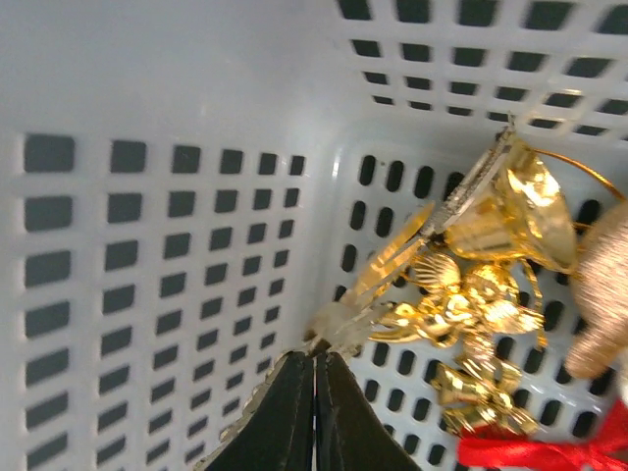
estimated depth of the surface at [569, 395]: 120 mm.
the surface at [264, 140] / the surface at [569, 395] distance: 122 mm.
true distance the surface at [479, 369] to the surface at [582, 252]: 49 mm.
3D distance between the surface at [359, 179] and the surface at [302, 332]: 62 mm.
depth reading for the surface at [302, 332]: 148 mm.
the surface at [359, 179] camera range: 131 mm.
